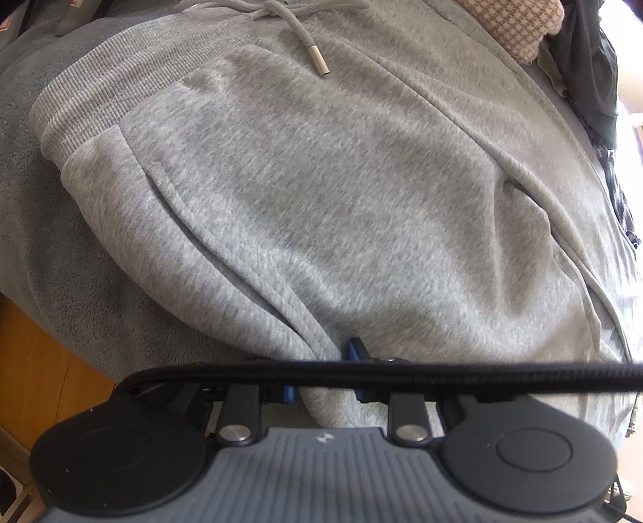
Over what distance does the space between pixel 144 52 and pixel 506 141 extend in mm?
260

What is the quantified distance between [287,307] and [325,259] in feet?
0.105

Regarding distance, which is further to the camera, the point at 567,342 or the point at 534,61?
the point at 534,61

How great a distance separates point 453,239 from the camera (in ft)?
0.550

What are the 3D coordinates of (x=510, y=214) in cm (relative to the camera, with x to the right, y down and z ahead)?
(13.3, -4.4, 18.2)

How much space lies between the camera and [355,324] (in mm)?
143

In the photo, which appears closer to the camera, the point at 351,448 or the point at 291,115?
the point at 351,448

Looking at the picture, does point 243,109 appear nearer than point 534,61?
Yes

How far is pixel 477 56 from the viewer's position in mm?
210

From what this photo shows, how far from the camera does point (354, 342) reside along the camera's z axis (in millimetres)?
143

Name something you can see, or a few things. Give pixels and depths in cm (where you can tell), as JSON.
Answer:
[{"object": "blanket", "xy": [52, 257]}, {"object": "sweatpants", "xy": [321, 193], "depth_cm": 13.9}, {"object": "checked cloth", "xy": [510, 24]}, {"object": "drawstring", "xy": [320, 60], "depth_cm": 14.0}]

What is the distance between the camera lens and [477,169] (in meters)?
0.167

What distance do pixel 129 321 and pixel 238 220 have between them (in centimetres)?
8.3

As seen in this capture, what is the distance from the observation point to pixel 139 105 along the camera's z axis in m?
0.099

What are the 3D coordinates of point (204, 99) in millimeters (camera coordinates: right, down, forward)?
(-54, -80, 113)

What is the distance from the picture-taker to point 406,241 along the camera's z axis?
15.6 cm

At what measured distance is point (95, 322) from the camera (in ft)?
0.422

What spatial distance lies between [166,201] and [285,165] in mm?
55
